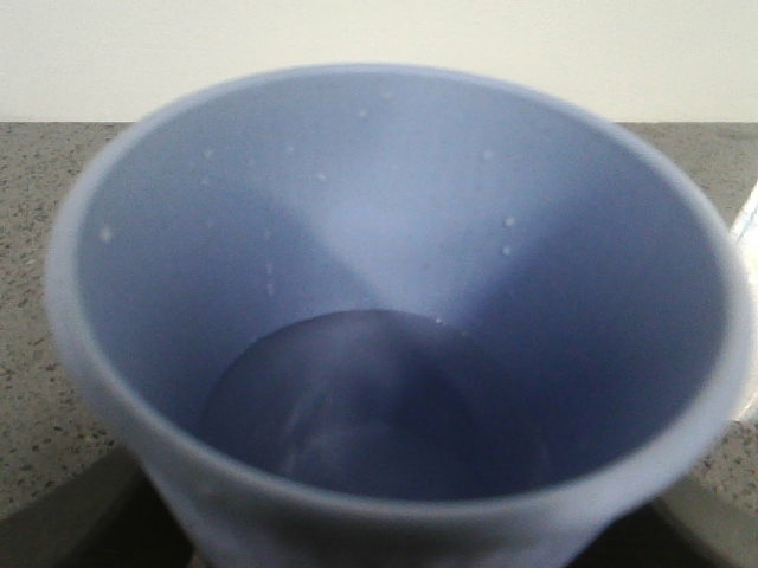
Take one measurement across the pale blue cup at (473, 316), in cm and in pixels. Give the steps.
Real size ≈ 7.8 cm
Endpoints: (50, 316), (750, 316)
Size in the image = 750 - 50 = 700 px
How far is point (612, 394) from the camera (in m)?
0.086
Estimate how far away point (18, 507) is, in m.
0.149
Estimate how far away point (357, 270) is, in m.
0.120
